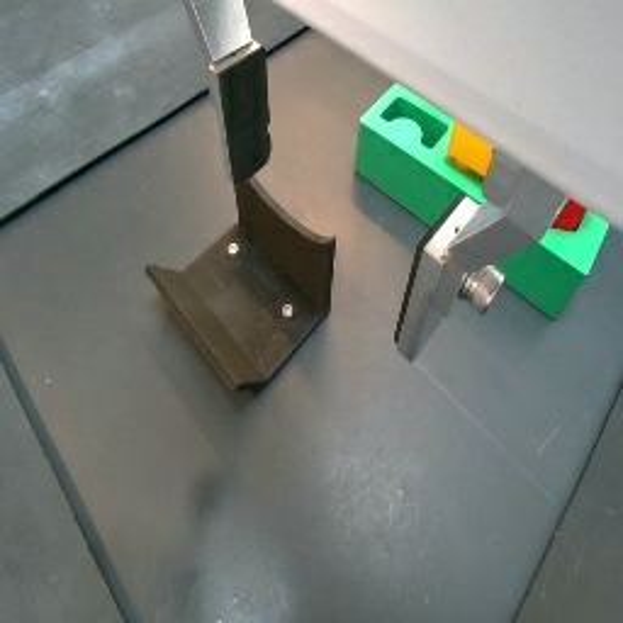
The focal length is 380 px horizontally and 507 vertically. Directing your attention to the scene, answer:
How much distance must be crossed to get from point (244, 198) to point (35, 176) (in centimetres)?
23.4

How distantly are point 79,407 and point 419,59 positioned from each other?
322mm

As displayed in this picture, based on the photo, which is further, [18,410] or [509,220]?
[18,410]

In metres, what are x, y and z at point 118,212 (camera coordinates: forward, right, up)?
(0.396, -0.195, 0.078)

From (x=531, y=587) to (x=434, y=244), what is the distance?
8.93 inches

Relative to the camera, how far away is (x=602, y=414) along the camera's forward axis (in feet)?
0.997

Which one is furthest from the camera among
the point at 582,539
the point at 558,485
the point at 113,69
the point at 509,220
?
the point at 113,69

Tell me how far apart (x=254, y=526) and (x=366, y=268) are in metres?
0.200

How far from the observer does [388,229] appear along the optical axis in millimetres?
389

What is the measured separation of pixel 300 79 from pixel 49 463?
0.431 m

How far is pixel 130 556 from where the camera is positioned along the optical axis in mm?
258

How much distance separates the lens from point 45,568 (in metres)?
0.228

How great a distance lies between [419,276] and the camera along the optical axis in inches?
4.69

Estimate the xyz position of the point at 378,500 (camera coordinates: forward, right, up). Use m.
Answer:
(0.275, 0.054, -0.103)

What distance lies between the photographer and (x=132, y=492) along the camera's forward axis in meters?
0.276

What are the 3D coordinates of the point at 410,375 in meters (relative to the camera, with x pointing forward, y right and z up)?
(0.318, 0.088, -0.041)

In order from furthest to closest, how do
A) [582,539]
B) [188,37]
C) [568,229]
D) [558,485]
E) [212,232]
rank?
1. [188,37]
2. [212,232]
3. [568,229]
4. [558,485]
5. [582,539]

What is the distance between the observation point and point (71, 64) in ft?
1.342

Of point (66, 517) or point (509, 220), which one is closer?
point (509, 220)

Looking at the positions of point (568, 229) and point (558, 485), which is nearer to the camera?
point (558, 485)

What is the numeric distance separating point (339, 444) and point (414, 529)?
2.72 inches

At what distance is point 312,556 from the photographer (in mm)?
258

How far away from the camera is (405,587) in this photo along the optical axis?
9.86 inches
